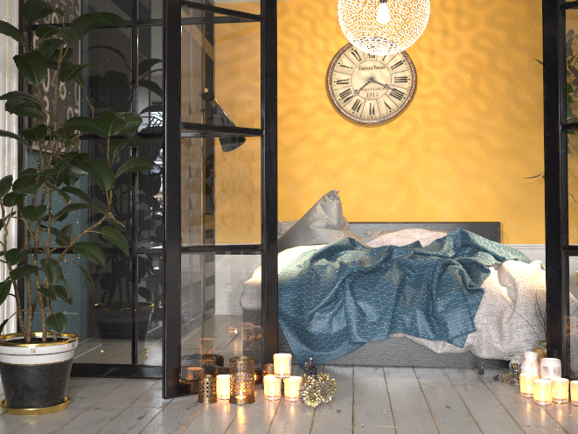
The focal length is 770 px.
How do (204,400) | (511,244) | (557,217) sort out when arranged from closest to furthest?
(204,400) < (557,217) < (511,244)

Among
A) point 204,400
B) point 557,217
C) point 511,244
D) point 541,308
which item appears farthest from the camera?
point 511,244

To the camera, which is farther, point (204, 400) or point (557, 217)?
point (557, 217)

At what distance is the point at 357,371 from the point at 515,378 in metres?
0.78

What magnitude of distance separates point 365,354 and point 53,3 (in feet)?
8.15

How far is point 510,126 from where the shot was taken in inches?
248

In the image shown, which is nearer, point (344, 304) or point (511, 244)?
point (344, 304)

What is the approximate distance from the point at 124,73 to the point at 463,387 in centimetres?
226

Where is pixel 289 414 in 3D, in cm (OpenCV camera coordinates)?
(0, 80, 318)

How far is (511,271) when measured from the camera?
4.30 m

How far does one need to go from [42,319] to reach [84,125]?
865 mm

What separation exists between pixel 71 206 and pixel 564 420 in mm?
2164

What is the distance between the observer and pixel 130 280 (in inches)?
151

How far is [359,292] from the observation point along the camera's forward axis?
4191 mm

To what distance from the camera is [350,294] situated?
4.14 metres

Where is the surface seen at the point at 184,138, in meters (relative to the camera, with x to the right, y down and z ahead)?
(-0.47, -0.35, 3.44)

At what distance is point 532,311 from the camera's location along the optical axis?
13.3 feet

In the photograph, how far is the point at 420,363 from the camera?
4.22 metres

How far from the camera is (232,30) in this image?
3.61 metres

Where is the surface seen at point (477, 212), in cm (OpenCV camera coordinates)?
(151, -4, 633)

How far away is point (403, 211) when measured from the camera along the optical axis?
6.37 meters

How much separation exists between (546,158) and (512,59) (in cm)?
286
